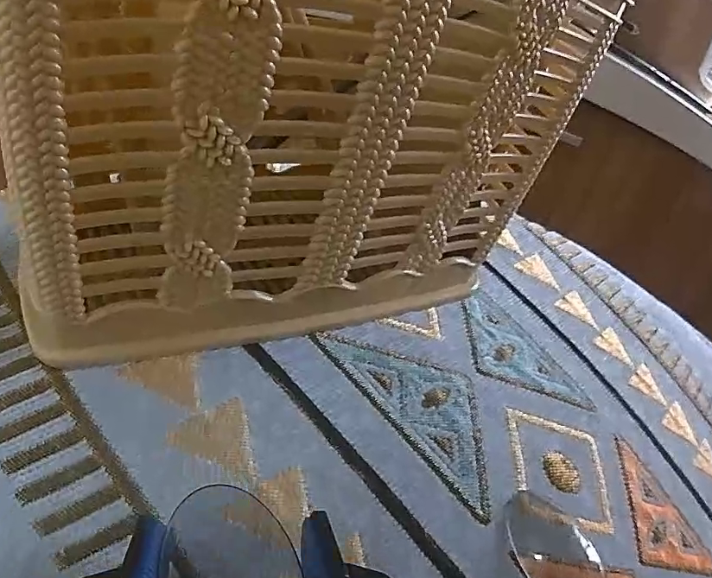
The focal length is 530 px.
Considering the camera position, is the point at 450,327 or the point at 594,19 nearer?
the point at 594,19

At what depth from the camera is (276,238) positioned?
15.1cm

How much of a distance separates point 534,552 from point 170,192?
0.153 metres

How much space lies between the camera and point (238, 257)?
5.85 inches

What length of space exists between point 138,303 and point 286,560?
0.275ft

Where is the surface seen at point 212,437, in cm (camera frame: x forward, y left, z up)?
(14.5, 4.1, -4.3)

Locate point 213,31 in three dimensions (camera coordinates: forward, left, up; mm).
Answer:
(97, 25, 54)

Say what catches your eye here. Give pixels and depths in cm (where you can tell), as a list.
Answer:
- clear plastic spoon (240, 564)
- beige woven basket (236, 131): 11.9 cm
- rice cooker (694, 45)

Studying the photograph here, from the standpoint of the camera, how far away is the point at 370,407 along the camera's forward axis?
0.173 meters

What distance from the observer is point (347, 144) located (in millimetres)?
135

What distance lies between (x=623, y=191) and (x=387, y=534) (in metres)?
0.533

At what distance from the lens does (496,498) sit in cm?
16.3

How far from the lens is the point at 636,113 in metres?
0.456

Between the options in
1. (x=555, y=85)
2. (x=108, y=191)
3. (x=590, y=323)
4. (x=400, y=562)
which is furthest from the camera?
(x=590, y=323)

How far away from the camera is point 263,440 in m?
0.150

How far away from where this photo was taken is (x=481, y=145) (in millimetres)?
161

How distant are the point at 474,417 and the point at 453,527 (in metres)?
0.045

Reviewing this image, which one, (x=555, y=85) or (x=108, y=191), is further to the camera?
(x=555, y=85)
